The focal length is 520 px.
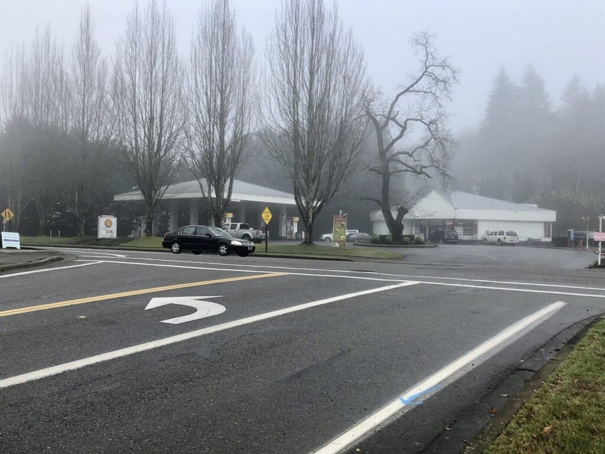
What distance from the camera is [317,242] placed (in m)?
50.4

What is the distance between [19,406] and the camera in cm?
430

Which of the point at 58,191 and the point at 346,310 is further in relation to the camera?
the point at 58,191

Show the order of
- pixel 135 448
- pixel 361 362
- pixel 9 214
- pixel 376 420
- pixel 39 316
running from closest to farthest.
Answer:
pixel 135 448 → pixel 376 420 → pixel 361 362 → pixel 39 316 → pixel 9 214

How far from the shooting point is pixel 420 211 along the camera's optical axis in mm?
59594

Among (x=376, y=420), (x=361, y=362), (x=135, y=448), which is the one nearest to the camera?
(x=135, y=448)

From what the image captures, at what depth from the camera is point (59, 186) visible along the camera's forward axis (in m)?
46.5

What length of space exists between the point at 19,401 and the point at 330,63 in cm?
2712

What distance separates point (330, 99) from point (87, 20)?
2547 centimetres

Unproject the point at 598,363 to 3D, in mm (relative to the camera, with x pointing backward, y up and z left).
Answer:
(-5539, -1457, -3163)

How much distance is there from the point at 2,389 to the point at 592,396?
17.2 ft

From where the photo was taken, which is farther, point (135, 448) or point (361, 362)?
point (361, 362)

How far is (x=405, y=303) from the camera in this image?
9766mm

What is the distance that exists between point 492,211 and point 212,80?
120 feet

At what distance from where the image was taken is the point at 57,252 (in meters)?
22.4

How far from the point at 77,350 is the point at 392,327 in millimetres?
4291

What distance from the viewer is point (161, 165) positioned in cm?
3881

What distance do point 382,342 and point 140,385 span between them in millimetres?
3183

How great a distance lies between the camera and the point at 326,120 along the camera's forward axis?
2892cm

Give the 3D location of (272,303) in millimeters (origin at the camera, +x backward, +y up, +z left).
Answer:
(-9344, -1380, 549)

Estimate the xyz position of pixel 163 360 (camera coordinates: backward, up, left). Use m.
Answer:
(-5.68, -1.47, 1.53)

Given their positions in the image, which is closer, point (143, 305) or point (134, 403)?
point (134, 403)

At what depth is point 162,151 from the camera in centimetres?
3759
